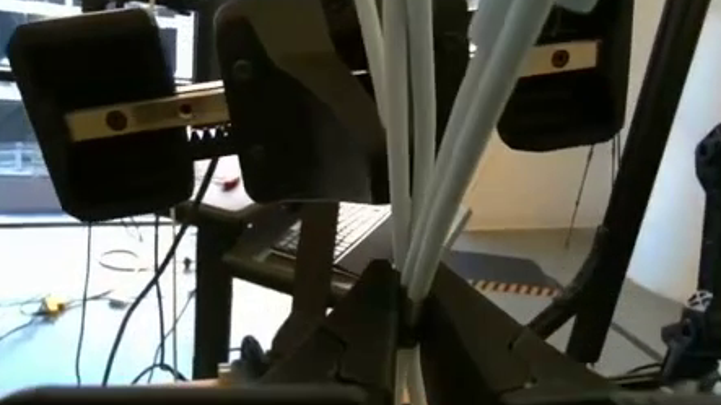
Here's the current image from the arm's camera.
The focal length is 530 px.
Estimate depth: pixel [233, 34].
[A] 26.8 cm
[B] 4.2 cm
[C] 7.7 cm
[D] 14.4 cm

[D]

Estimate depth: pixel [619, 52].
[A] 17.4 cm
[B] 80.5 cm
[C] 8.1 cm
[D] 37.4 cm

[A]

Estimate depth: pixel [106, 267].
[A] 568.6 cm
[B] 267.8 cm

[B]

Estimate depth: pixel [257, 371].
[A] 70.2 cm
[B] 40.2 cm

[A]

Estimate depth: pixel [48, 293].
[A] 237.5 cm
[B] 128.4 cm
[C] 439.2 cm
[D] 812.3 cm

[A]

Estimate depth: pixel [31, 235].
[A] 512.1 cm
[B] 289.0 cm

[B]

